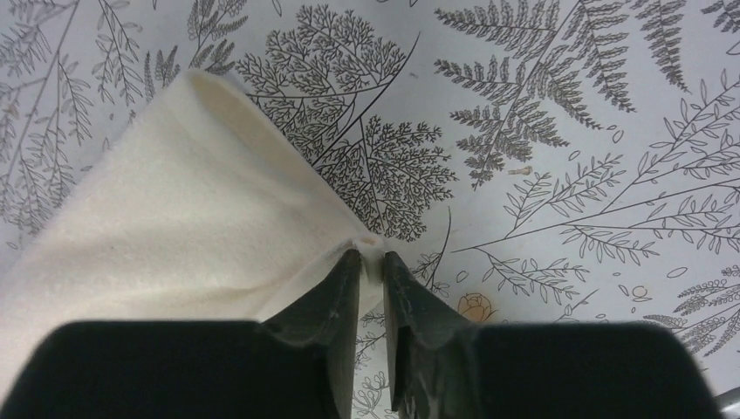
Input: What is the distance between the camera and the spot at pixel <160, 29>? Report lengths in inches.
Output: About 6.3 inches.
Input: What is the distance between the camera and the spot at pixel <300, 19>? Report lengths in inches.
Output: About 5.9 inches.
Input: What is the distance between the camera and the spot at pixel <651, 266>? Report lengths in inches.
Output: About 6.5 inches.
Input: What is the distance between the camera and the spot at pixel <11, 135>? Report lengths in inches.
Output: About 7.4 inches.
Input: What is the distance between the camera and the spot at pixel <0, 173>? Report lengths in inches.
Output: About 7.8 inches.
